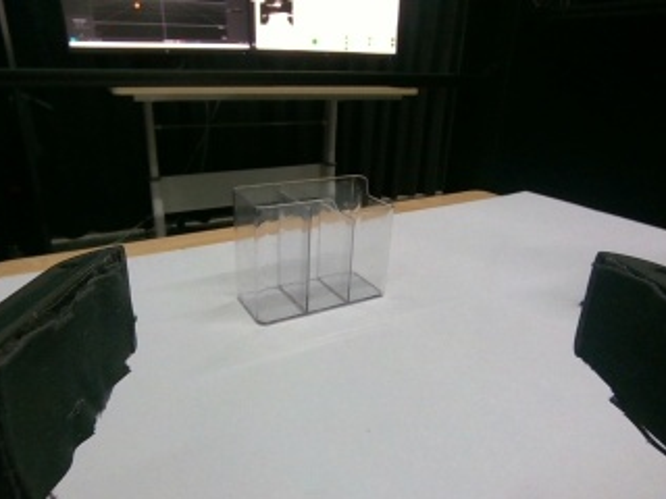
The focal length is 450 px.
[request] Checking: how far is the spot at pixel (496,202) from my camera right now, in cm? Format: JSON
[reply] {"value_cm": 74.3}
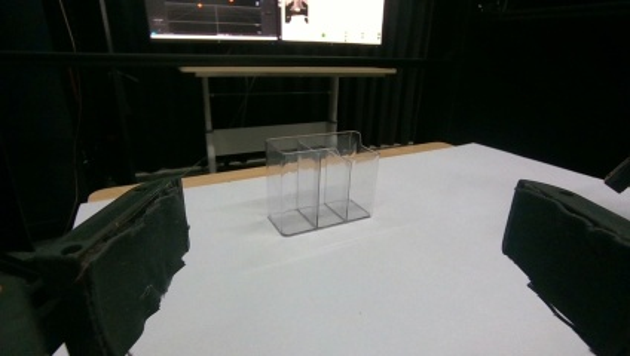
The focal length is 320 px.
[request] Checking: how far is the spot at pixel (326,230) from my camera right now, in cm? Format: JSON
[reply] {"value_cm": 38.8}
